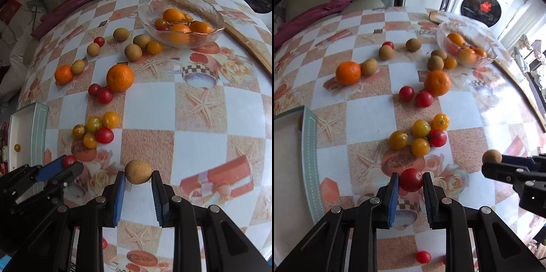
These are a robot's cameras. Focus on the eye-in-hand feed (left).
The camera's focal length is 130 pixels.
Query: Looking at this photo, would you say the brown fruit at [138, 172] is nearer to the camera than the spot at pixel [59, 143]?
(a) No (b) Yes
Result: b
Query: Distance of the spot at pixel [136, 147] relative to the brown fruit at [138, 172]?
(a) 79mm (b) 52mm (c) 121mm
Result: b
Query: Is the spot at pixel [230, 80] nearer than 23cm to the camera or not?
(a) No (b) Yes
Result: b
